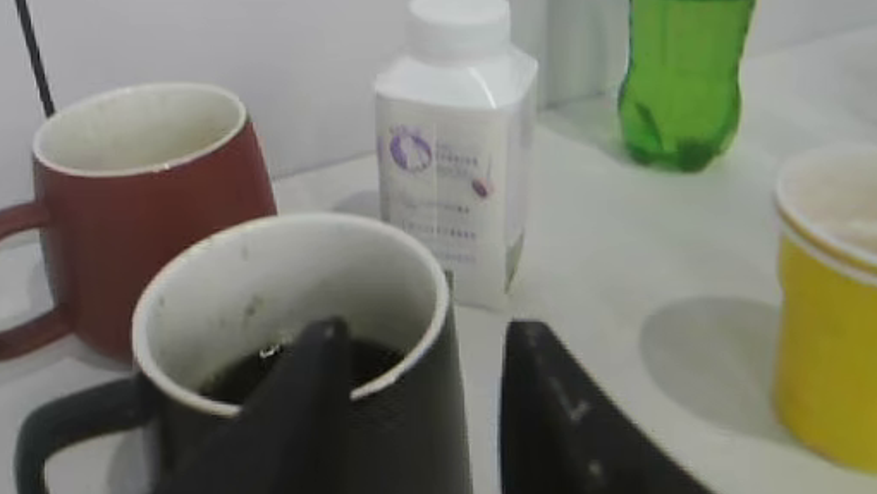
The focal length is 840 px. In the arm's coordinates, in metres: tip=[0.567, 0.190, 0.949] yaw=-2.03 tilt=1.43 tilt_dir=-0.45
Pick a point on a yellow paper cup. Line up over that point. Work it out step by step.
Yellow paper cup: at (864, 374)
Spot straight below the gripper: below the picture
Offset right in the picture ≈ 0.124 m
Offset up in the picture ≈ 0.099 m
Picture right, in the arm's axes = (cos(yaw), sin(yaw)) = (cos(-2.03), sin(-2.03)) = (-0.443, -0.896)
Picture up, in the arm's axes = (-sin(yaw), cos(yaw)) = (0.896, -0.443)
Move = offset right × picture right + offset up × picture up = 0.124 × (-0.443, -0.896) + 0.099 × (0.896, -0.443) = (0.034, -0.155) m
New position = tip + move = (0.567, 0.190) + (0.034, -0.155) = (0.601, 0.035) m
Distance to move = √(0.034² + (-0.155)²) = 0.159 m
Lined up before moving (within 0.02 m)? 0.159 ≥ 0.02, so no
